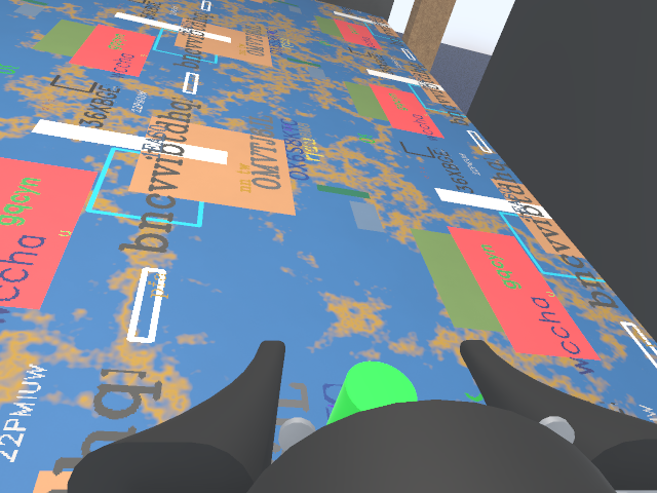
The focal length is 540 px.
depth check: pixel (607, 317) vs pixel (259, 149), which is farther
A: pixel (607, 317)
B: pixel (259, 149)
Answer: B: pixel (259, 149)
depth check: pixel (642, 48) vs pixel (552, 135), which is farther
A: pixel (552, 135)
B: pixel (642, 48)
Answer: A: pixel (552, 135)
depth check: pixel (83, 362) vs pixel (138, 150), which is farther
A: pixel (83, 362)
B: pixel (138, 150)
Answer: B: pixel (138, 150)
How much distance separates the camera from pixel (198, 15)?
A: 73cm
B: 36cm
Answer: A: 73cm
